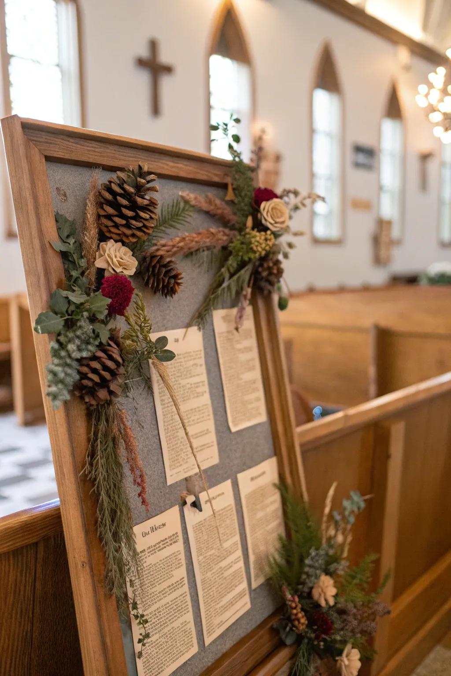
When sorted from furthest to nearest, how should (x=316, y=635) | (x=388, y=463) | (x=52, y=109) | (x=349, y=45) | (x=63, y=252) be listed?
(x=349, y=45)
(x=52, y=109)
(x=388, y=463)
(x=316, y=635)
(x=63, y=252)

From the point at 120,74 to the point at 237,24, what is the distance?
6.13ft

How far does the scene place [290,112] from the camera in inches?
291

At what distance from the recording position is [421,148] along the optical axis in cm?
1045

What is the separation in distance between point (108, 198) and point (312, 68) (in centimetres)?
751

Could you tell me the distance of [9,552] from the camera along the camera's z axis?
987 millimetres

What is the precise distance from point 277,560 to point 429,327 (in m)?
2.72

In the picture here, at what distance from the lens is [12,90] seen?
4.88m

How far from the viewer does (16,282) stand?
5.00m

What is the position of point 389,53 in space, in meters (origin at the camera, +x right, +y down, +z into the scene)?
(2.43, -4.22, 8.97)

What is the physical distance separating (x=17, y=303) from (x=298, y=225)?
4.34m

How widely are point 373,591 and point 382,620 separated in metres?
0.09

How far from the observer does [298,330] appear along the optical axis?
4457 mm

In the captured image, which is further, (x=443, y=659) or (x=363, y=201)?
(x=363, y=201)

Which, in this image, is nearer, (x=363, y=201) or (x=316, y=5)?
(x=316, y=5)

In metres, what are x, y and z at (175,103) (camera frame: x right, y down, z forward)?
(-0.50, -2.30, 5.94)

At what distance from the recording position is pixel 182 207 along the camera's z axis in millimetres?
1154

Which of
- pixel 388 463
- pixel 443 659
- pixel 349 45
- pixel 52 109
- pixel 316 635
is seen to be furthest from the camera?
pixel 349 45

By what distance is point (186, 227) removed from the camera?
119cm

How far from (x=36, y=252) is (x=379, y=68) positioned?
30.1 ft

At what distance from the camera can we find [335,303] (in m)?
4.47

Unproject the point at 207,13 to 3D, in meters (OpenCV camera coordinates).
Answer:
(-0.19, -3.32, 6.18)

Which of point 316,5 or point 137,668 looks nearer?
point 137,668
